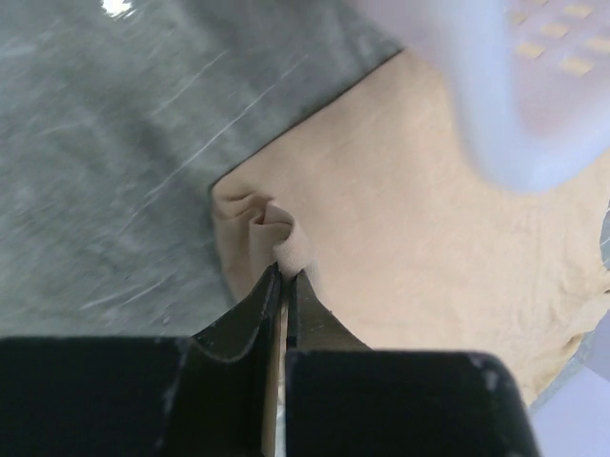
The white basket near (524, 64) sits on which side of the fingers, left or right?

right

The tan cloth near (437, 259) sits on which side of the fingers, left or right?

right

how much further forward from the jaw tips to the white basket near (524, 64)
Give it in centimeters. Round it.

2 cm

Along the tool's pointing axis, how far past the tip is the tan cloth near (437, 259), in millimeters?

84 mm

